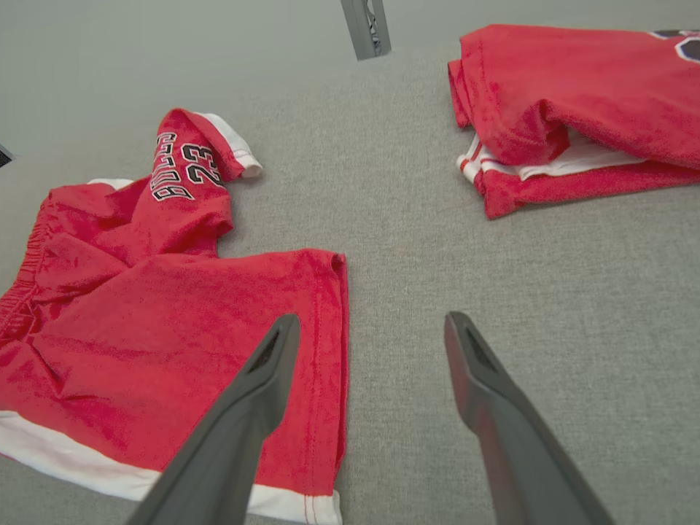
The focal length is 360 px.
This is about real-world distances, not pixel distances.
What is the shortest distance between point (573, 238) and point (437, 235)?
0.076 meters

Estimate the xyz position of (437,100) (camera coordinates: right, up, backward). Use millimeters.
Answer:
(75, 138, -314)

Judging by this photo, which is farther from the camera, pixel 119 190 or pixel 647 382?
pixel 119 190

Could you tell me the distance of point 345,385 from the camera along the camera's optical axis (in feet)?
0.617

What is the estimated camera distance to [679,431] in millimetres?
133

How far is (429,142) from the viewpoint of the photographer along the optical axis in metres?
0.280

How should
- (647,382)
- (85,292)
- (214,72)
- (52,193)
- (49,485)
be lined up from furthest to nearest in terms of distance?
(214,72), (52,193), (85,292), (49,485), (647,382)

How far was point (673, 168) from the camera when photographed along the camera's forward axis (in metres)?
0.198

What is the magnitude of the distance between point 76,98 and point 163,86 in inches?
8.85

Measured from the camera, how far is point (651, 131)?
189 millimetres

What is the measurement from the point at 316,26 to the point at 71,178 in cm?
47.4

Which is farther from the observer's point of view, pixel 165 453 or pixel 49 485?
pixel 49 485

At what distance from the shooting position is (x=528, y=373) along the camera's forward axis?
0.163 meters

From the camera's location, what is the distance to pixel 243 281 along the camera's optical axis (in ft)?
0.705

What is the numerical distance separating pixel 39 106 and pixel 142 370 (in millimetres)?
977

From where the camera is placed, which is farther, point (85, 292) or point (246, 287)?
point (85, 292)

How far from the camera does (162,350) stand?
0.220 m

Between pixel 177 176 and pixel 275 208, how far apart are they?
72mm

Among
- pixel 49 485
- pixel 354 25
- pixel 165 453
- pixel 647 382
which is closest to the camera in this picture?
pixel 647 382

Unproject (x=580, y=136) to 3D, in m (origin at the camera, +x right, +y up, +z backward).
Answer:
(0.139, 0.076, -0.214)

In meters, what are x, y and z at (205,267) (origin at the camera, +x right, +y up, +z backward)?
(-0.086, -0.004, -0.219)

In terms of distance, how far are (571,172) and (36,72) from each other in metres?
1.051

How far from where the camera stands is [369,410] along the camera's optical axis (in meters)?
0.178
